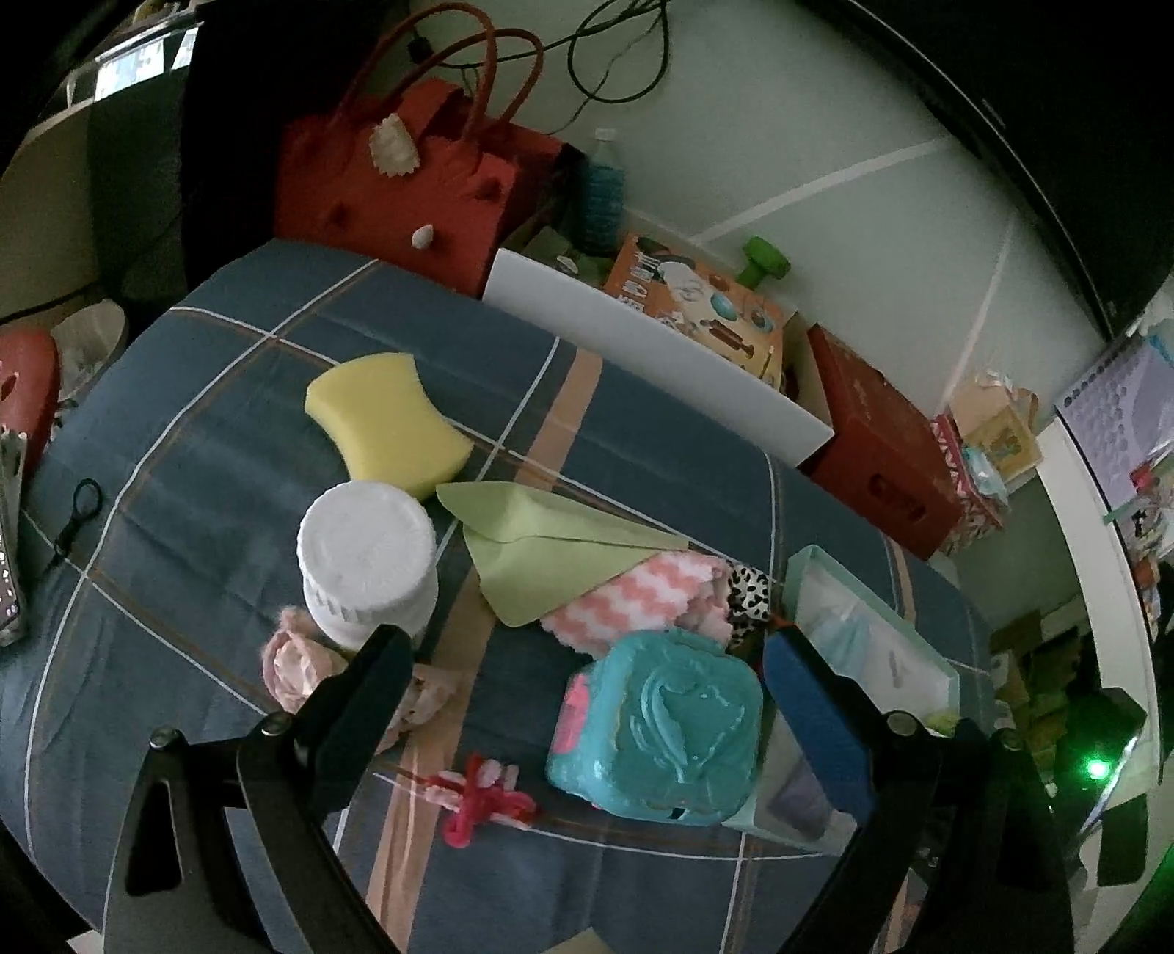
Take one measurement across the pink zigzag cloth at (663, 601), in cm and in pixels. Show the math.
Real size ≈ 9.0 cm
Endpoints: (551, 612), (728, 595)
Apparent size = sqrt((728 - 551)^2 + (612 - 595)^2) = 178 px
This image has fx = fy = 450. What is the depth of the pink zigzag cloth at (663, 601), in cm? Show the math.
Distance from the camera = focal length * real size / apparent size = 450 * 9.0 / 178 = 22.8 cm
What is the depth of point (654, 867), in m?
0.189
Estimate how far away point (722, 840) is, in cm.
20.9
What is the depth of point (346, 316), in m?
0.293
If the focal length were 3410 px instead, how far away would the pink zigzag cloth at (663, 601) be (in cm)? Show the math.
Distance from the camera = focal length * real size / apparent size = 3410 * 9.0 / 178 = 172.4 cm
